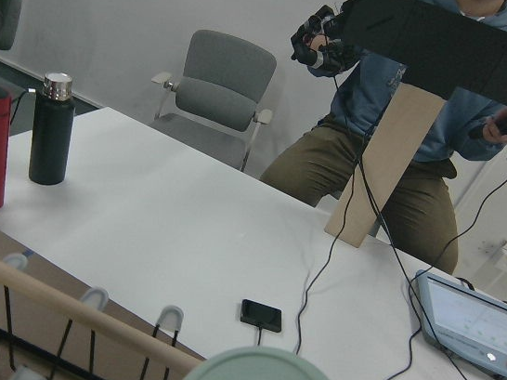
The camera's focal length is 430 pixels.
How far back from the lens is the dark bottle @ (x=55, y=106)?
Maybe 79.6 cm.
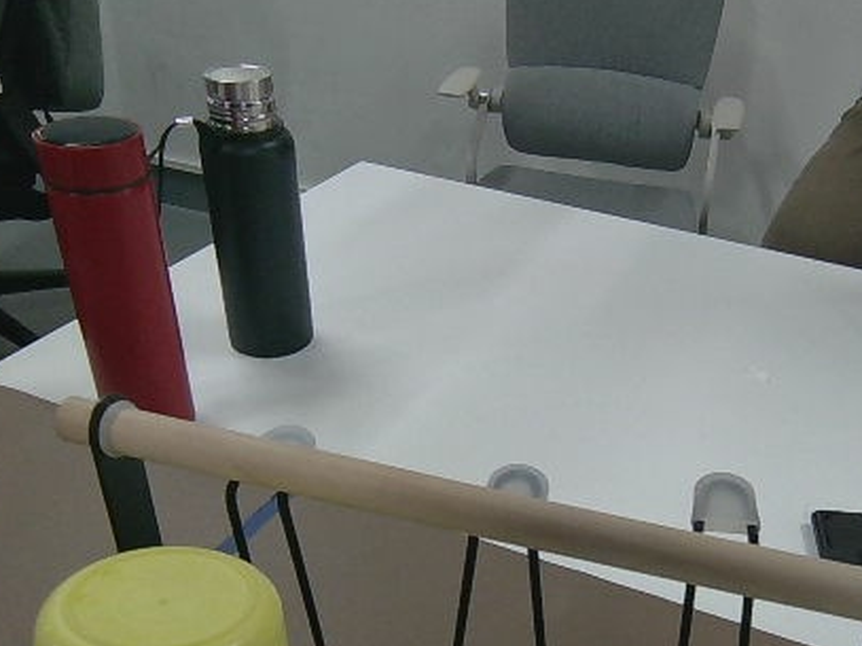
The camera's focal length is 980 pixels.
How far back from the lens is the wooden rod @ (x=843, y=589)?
Maybe 24.6 cm.
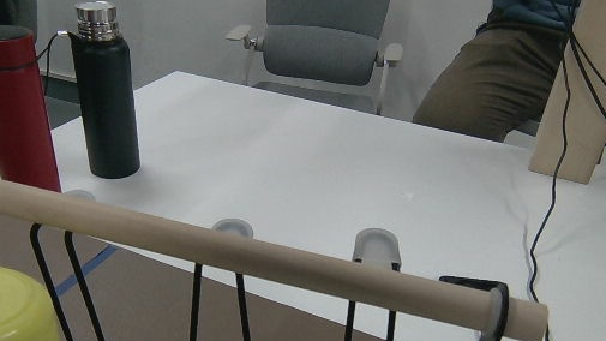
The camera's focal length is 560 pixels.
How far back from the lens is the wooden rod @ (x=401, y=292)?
Maybe 19.0 cm.
